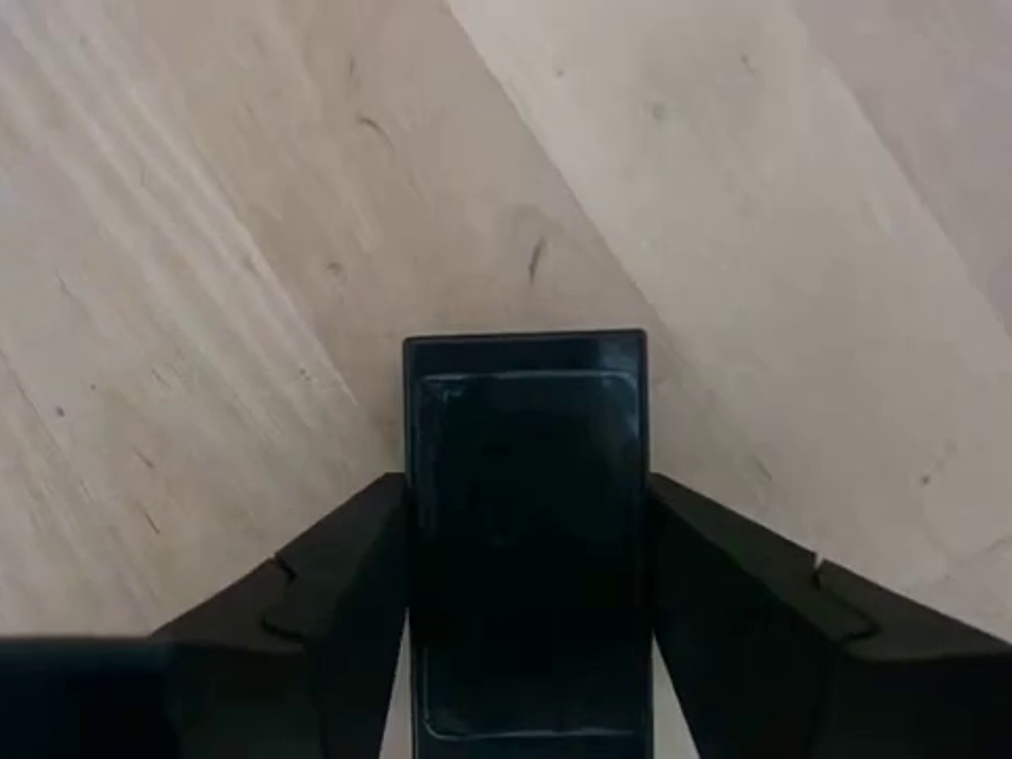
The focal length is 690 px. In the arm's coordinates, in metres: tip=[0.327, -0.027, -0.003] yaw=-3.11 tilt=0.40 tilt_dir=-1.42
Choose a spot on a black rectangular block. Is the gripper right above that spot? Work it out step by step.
Black rectangular block: at (526, 530)
Going straight down, the gripper lands at: (520, 497)
Error right in the picture ≈ 0.000 m
Error up in the picture ≈ -0.002 m
Picture right, in the arm's axes = (cos(yaw), sin(yaw)) = (cos(-3.11), sin(-3.11)) = (-1.000, -0.032)
Picture up, in the arm's axes = (-sin(yaw), cos(yaw)) = (0.032, -1.000)
Move = error right × picture right + error up × picture up = 0.000 × (-1.000, -0.032) + (-0.002) × (0.032, -1.000) = (0.000, 0.002) m
New position = tip + move = (0.327, -0.027) + (0.000, 0.002) = (0.327, -0.025) m
Length of the move = √(0.000² + 0.002²) = 0.002 m
Lined up (within 0.02 m)? 0.002 < 0.02, so yes
